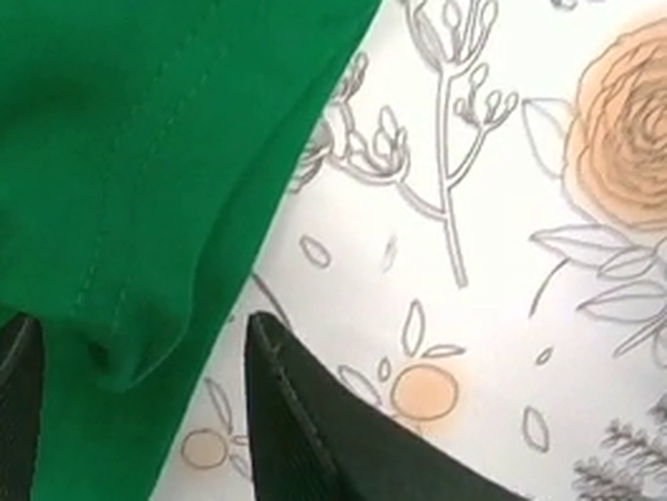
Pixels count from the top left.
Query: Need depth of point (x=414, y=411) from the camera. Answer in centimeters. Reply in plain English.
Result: The range from the camera to point (x=414, y=411) is 19.3 centimeters.
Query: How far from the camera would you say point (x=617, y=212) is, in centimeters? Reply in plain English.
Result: The distance from the camera to point (x=617, y=212) is 19.3 centimeters.
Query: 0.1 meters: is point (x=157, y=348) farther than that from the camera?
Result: yes
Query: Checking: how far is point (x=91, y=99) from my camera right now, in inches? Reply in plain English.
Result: The camera sees point (x=91, y=99) at a depth of 6.0 inches.
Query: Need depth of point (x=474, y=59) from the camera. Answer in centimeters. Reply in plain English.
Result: Relative to the camera, point (x=474, y=59) sits at a depth of 17.8 centimeters.
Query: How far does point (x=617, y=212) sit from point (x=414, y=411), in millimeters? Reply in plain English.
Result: The estimated distance from point (x=617, y=212) to point (x=414, y=411) is 52 millimeters.
